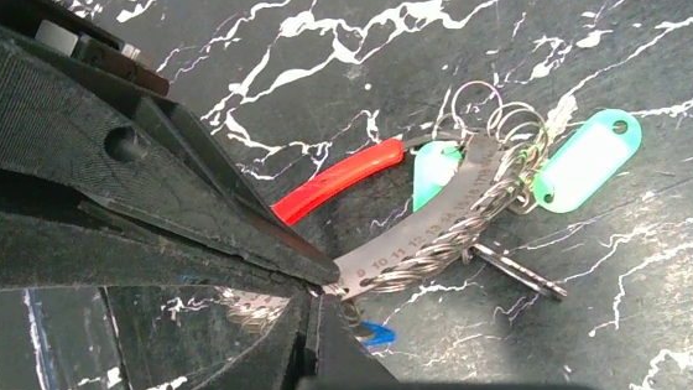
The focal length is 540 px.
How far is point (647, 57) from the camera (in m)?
0.21
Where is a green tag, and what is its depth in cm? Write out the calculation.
Position in the image: (603, 144)
Endpoints: (541, 206), (631, 116)
Size in pixels = √((631 - 541)² + (206 - 116)²) = 127 px
Real size ≈ 4.9 cm
Distance = focal length × real size / size in pixels = 540 × 4.9 / 127 = 20.8 cm
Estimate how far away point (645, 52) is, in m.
0.21
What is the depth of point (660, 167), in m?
0.21
